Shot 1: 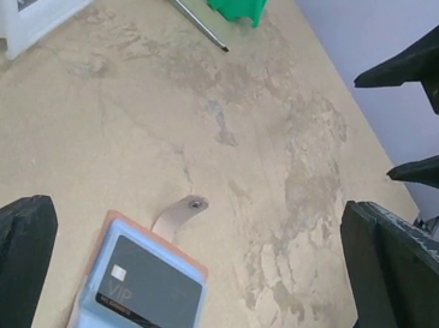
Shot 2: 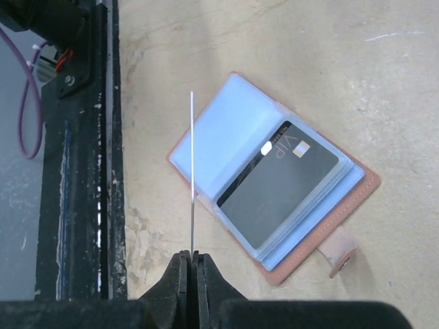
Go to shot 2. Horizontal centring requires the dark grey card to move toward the left.
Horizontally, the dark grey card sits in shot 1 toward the left.
